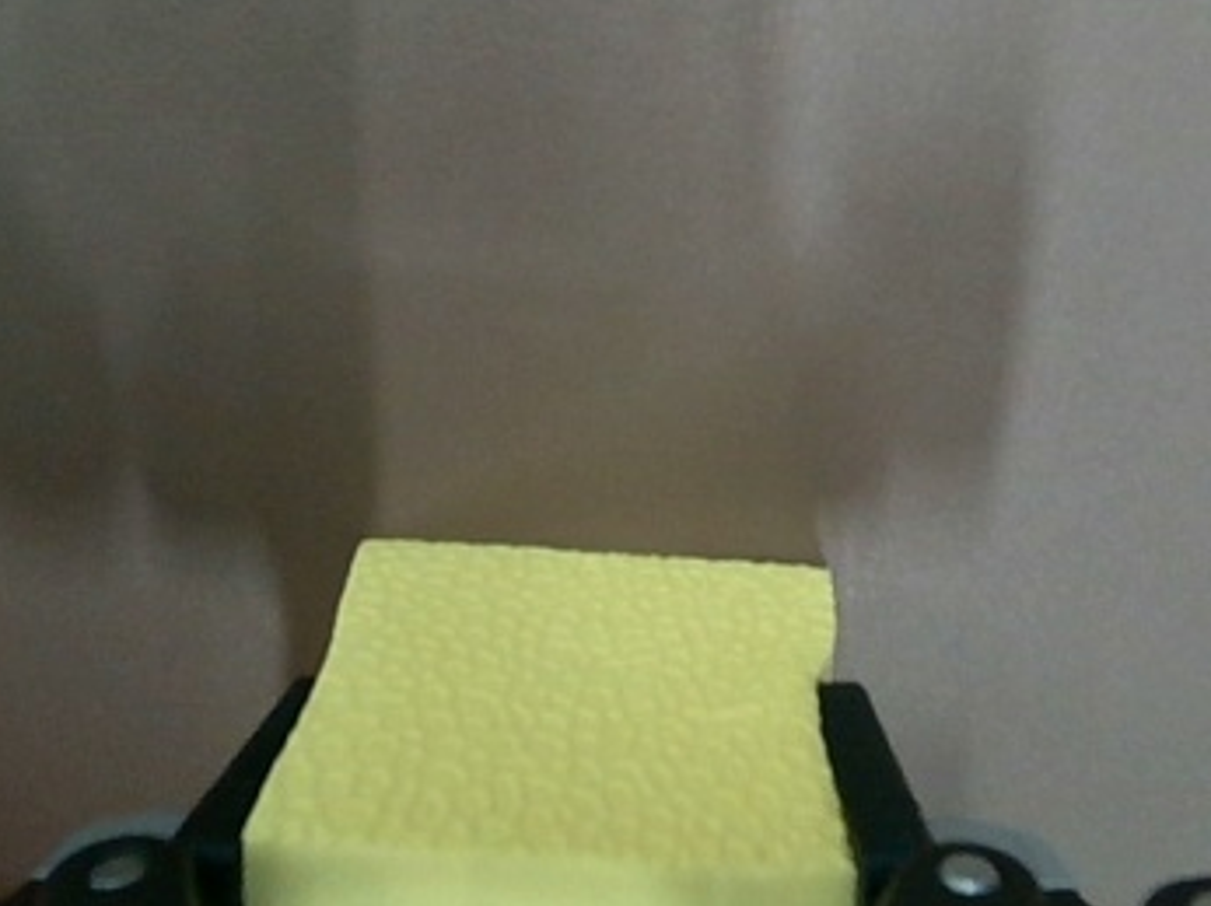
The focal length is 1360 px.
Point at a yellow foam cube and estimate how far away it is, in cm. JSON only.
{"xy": [554, 865], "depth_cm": 11.7}
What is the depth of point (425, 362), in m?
0.166
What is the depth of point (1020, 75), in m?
0.159
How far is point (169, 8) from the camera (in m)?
0.155
